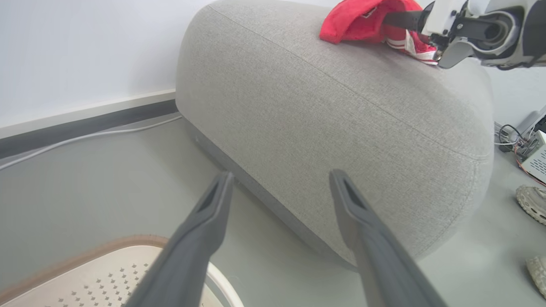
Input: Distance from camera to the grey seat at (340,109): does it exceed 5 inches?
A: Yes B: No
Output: A
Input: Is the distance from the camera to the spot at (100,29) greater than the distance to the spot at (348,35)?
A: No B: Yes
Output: B
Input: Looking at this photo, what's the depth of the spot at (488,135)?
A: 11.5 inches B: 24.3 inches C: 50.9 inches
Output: A
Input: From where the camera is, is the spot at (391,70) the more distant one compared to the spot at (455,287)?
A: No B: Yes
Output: A
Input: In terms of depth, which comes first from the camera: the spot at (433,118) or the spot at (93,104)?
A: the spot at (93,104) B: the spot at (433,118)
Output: B
